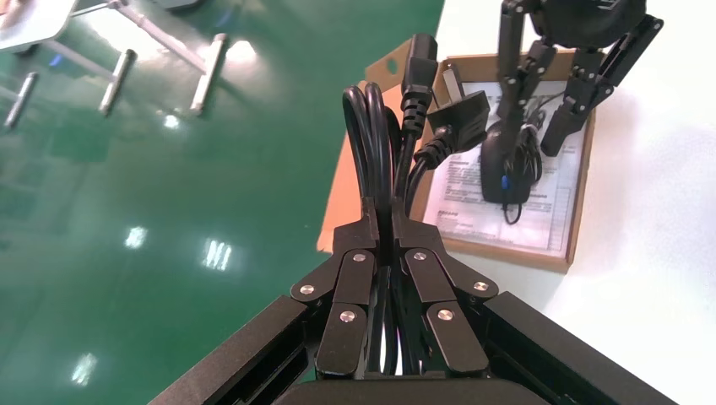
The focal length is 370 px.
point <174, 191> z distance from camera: 6.3 ft
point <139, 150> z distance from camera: 7.0 ft
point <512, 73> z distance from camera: 1.0 ft
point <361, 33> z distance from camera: 5.6 ft
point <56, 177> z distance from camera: 7.8 ft
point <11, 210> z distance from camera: 8.1 ft
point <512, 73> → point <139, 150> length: 7.5 ft
